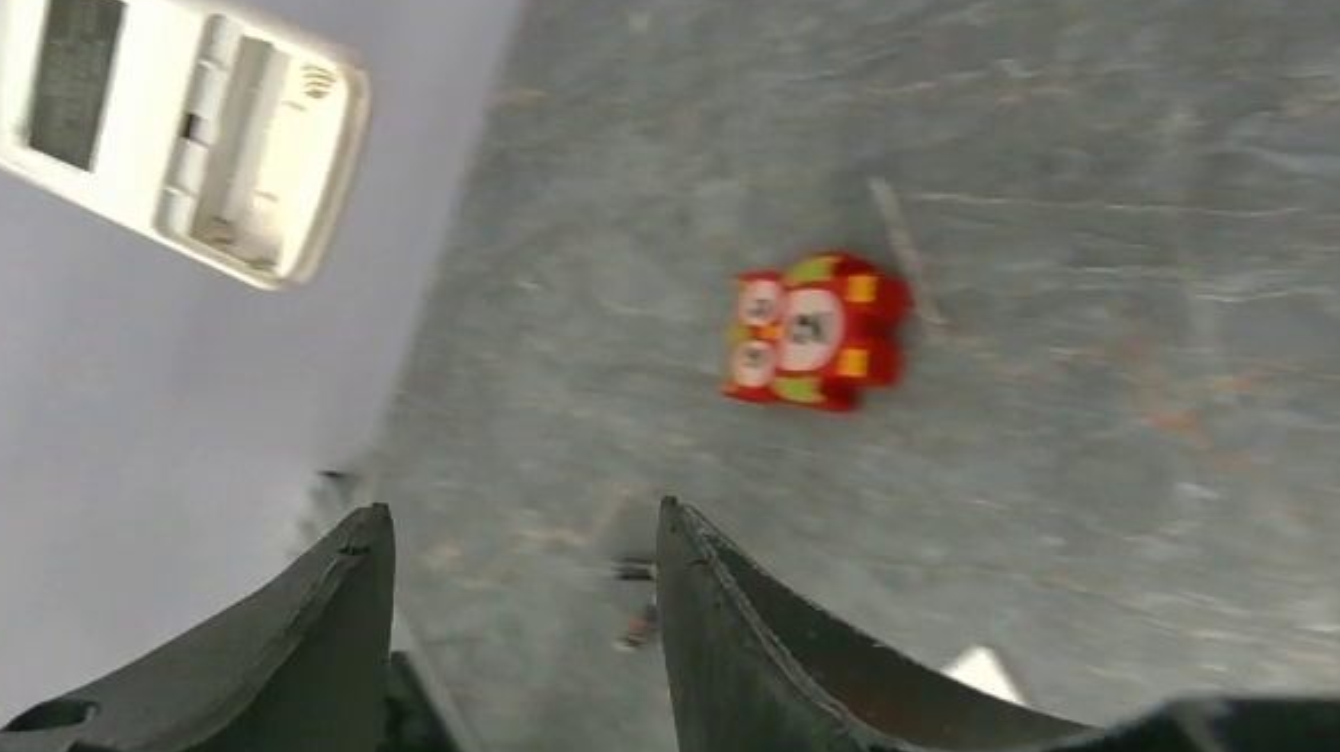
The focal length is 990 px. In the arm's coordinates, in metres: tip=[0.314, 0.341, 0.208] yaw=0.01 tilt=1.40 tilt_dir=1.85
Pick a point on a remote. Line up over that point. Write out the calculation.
Remote: at (117, 101)
Going straight down, the gripper lands at: (1166, 628)
Offset right in the image ≈ -0.067 m
Offset up in the image ≈ 0.098 m
Image right, in the arm's axes = (cos(yaw), sin(yaw)) = (cos(0.01), sin(0.01)) = (1.000, 0.010)
Image up, in the arm's axes = (-sin(yaw), cos(yaw)) = (-0.010, 1.000)
Move = offset right × image right + offset up × image up = -0.067 × (1.000, 0.010) + 0.098 × (-0.010, 1.000) = (-0.068, 0.097) m
Goal = tip + move = (0.314, 0.341) + (-0.068, 0.097) = (0.246, 0.438) m
Distance to move = √((-0.068)² + 0.097²) = 0.118 m
Lined up to begin with (within 0.02 m)? 0.118 ≥ 0.02, so no
